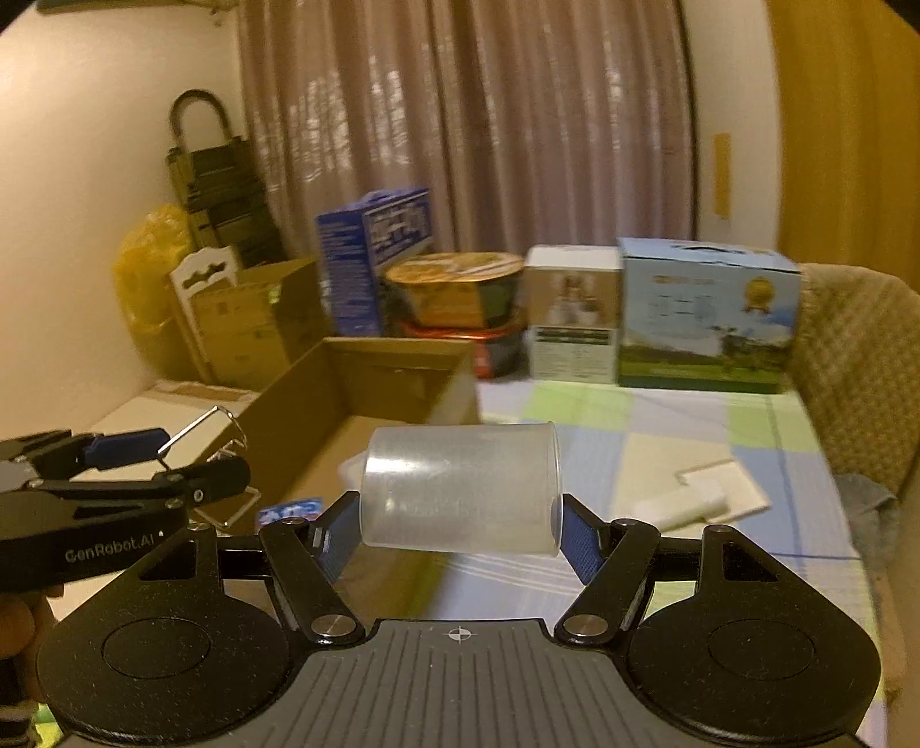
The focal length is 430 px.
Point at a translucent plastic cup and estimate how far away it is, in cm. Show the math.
Pixel: (460, 489)
Opposite edges: (457, 425), (458, 554)
Size in pixels = √((458 − 457)² + (554 − 425)²) = 129 px
Physical size ≈ 4.2 cm
Distance = focal length × physical size / size in pixels = 430 × 4.2 / 129 = 14.0 cm
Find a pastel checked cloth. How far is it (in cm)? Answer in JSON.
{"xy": [662, 438], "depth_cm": 51.0}
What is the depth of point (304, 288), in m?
1.277
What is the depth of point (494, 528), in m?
0.125
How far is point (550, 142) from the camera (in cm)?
128.7
